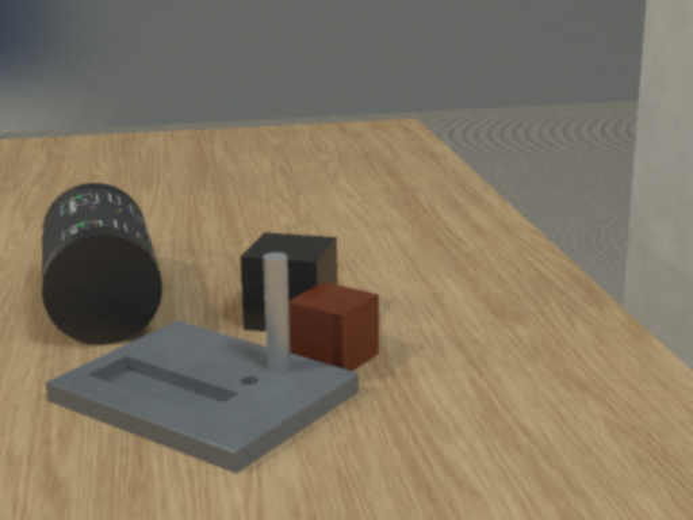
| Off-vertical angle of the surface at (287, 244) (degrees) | 90 |
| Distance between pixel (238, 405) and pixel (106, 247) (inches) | 5.3 |
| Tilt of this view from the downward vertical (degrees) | 70 |
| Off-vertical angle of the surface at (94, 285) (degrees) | 0 |
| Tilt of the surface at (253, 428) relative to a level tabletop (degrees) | 1 |
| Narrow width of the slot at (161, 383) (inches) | 1.1 |
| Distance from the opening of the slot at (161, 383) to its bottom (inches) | 0.3 |
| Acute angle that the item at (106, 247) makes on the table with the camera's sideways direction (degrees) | 75 |
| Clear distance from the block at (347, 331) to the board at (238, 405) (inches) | 0.3 |
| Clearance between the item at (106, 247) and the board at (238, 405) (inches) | 0.4 |
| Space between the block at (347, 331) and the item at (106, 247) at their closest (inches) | 3.1 |
